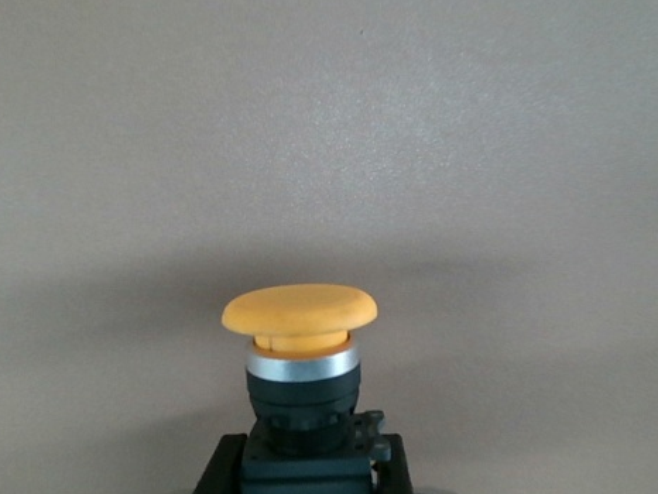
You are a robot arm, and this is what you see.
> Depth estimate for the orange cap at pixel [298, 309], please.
0.132 m
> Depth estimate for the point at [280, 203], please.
0.201 m
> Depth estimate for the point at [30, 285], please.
0.202 m
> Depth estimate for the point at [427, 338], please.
0.205 m
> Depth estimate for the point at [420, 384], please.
0.206 m
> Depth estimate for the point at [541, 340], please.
0.205 m
